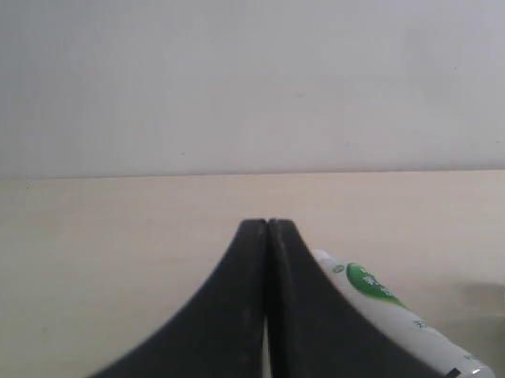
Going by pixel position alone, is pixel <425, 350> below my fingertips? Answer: Yes.
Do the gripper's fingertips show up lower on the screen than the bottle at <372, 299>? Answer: No.
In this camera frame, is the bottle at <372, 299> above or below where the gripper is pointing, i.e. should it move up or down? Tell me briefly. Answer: Shift down.
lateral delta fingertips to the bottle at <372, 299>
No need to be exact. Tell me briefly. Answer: 8 centimeters right, approximately.
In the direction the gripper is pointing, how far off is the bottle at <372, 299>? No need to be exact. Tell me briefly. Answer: The bottle at <372, 299>: 19 centimeters.
